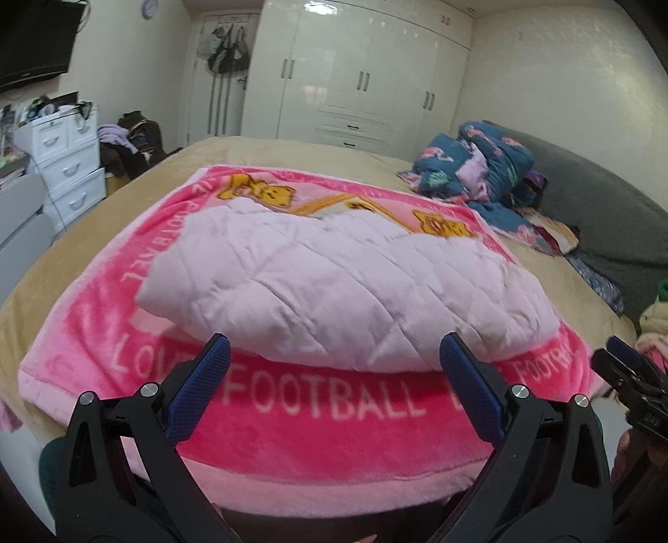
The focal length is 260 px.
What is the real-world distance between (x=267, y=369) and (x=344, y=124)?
272.5cm

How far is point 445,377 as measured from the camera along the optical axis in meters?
0.298

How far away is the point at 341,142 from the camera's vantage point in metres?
2.571

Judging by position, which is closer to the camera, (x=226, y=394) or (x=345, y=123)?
(x=226, y=394)

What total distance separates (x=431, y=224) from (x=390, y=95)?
2313 millimetres

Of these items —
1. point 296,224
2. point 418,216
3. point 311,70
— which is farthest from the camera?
point 311,70

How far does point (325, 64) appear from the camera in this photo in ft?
6.608

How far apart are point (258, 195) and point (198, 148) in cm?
79.1

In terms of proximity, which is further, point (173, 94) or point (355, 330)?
point (173, 94)

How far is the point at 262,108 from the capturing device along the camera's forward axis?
7.286 ft

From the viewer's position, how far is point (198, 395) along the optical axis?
77mm

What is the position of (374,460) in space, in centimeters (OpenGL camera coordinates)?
(4.2, -19.7, -20.2)

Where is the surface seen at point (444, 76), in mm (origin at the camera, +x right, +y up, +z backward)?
(1278, 2170, -2149)

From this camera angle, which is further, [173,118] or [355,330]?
[173,118]

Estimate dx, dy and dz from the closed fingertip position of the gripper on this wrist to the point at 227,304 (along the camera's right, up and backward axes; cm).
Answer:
(-9.7, -0.1, -8.9)

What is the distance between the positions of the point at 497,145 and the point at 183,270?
4.595ft

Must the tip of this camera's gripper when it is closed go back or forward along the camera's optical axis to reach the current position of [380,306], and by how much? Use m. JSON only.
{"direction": "forward", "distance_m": 0.127}

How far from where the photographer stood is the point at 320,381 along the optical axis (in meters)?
0.269

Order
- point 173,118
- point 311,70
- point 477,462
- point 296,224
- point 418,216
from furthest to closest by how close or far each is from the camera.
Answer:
point 173,118 > point 311,70 > point 418,216 > point 296,224 > point 477,462

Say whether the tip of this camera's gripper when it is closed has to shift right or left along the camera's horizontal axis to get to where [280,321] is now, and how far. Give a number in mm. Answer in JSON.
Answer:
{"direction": "left", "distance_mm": 48}

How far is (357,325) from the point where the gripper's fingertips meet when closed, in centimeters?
11.8

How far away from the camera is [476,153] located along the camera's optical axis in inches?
43.68

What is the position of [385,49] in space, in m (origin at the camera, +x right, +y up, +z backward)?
(0.543, 2.268, -1.950)

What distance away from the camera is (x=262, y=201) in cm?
63.8

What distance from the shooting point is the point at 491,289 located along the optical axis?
1.097 feet

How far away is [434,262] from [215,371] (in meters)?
0.316

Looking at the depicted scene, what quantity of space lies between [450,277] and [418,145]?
288.0cm
